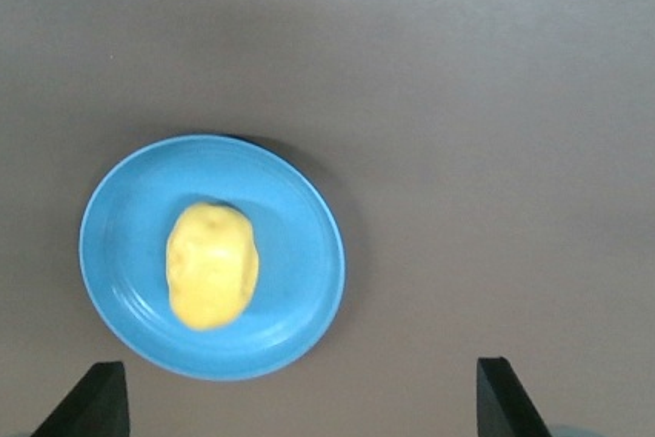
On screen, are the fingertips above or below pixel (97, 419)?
Above

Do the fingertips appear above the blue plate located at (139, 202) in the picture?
No

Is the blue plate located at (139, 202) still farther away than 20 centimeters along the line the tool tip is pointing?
Yes

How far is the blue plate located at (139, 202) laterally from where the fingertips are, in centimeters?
Left: 13.8 centimeters

